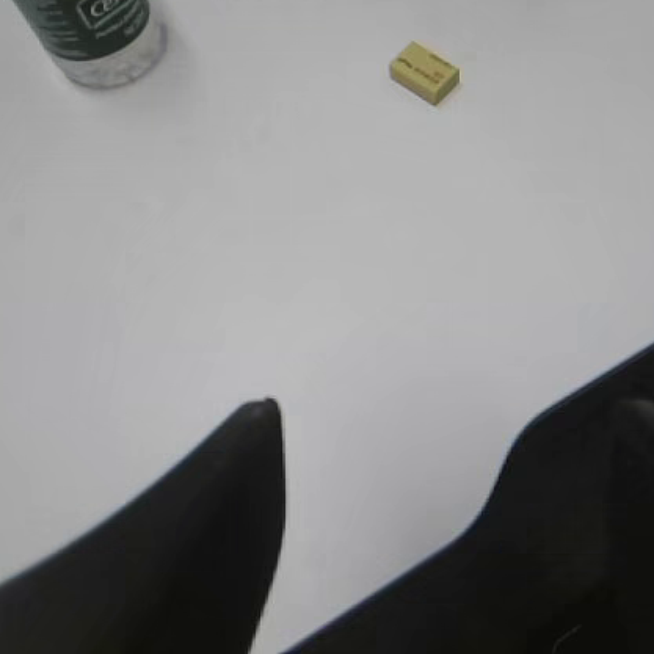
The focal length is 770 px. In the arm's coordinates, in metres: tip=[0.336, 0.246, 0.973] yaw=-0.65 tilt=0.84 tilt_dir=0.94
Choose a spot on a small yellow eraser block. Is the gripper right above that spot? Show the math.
Small yellow eraser block: pixel (417, 69)
Where the gripper would land: (438, 626)
Error right in the image: about -0.013 m
Error up in the image: about 0.244 m
Image right, in the arm's axes = (cos(yaw), sin(yaw)) = (cos(-0.65), sin(-0.65)) = (0.796, -0.605)
Image up, in the arm's axes = (-sin(yaw), cos(yaw)) = (0.605, 0.796)
Move = error right * image right + error up * image up = -0.013 * (0.796, -0.605) + 0.244 * (0.605, 0.796) = (0.137, 0.202) m
Target = tip + move = (0.336, 0.246) + (0.137, 0.202) = (0.473, 0.448) m
Length of the move = sqrt(0.137^2 + 0.202^2) = 0.244 m
Lined up (within 0.02 m)? 0.244 >= 0.02, so no
